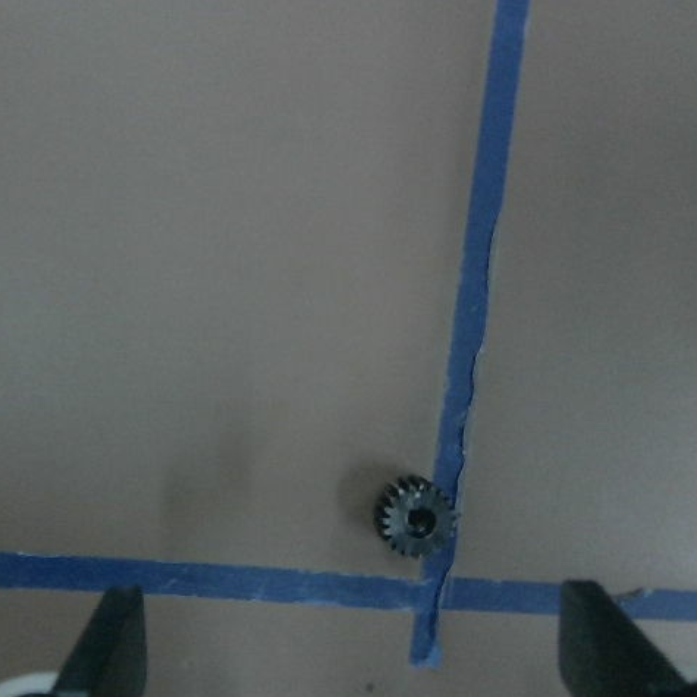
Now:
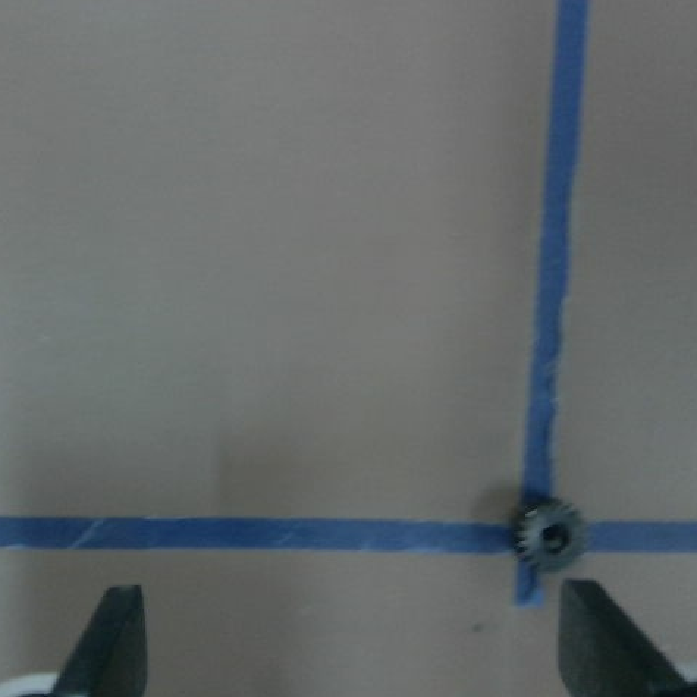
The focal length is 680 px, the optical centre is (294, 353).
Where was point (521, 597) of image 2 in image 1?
[418, 656]
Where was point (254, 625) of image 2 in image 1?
hidden
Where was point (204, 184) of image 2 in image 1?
[110, 193]
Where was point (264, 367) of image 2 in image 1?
[161, 396]
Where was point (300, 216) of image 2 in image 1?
[212, 238]
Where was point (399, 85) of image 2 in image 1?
[327, 111]
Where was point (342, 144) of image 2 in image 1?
[263, 166]
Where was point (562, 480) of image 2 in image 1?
[467, 536]
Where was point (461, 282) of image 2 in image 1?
[377, 322]
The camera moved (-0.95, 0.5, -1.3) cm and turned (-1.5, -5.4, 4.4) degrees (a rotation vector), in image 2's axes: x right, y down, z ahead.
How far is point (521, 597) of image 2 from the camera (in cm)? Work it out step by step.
In image 1: (418, 656)
Lens distortion: small
Corrected for the turn = (418, 656) rotated by (1.5, 5.4, -4.4) degrees = (506, 629)
Parallax in y = 629 - 597 = 32 px
Pixels from centre = 629 - 353 = 276 px
Depth = (focal length * move down - pixels from centre * move ahead) / parallax = (680 * 0.5 - 276 * (-1.3)) / 32 = (340 - (-358.8)) / 32 = 698.8 / 32 = 21.8 cm
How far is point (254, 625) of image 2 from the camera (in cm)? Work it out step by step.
In image 1: hidden, so can't triangulate
Depth: about 21.2 cm
